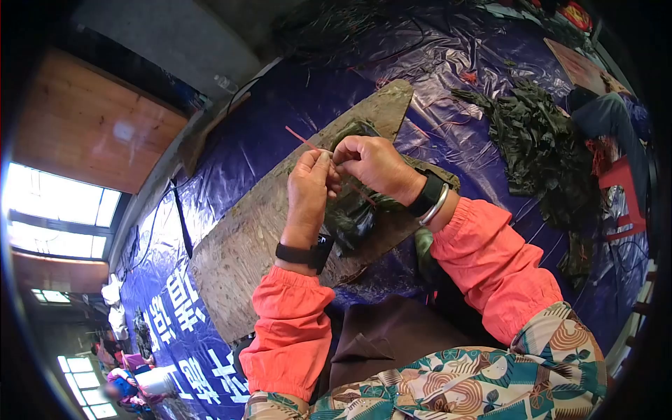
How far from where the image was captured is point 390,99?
431 mm

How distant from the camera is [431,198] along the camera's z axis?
0.246 meters

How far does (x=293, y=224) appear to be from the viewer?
29.1cm

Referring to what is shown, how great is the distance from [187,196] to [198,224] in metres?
0.265

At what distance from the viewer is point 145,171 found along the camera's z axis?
4.012 feet

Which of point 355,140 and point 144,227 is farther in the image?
point 144,227

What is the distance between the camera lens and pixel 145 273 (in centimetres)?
132.9

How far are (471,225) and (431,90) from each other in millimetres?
809

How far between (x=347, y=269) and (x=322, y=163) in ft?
0.668

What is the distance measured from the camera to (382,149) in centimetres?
26.8

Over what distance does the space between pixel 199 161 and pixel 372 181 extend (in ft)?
4.411

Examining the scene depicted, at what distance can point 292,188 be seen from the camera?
0.300 m

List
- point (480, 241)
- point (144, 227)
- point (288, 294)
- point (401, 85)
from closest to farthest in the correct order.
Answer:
1. point (480, 241)
2. point (288, 294)
3. point (401, 85)
4. point (144, 227)

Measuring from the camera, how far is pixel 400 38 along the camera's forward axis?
83.6cm

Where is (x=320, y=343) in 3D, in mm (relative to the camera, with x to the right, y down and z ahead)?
(-27, 207, 287)

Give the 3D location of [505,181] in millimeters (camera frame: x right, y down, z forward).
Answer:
(654, -114, 642)

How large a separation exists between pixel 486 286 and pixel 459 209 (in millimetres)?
118

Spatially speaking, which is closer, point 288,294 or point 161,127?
point 288,294

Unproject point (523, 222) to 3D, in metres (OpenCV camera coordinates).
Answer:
(0.724, 0.048, 0.604)

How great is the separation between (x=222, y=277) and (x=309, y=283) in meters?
0.338

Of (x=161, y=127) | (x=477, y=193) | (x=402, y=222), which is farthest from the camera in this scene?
(x=161, y=127)

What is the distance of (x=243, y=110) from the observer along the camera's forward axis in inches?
42.91

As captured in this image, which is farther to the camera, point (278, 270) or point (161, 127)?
point (161, 127)
